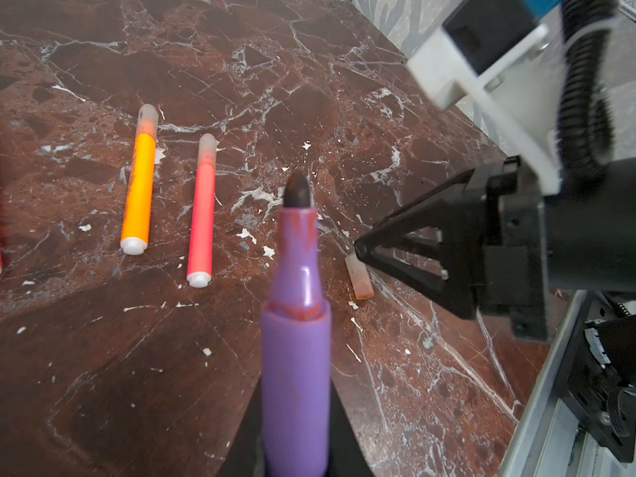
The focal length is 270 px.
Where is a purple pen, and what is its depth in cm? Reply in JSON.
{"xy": [297, 307], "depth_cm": 5.2}
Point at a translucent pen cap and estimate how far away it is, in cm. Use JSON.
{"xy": [148, 115], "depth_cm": 23.1}
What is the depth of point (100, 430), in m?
0.136
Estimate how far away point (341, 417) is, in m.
0.072
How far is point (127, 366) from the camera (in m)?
0.153
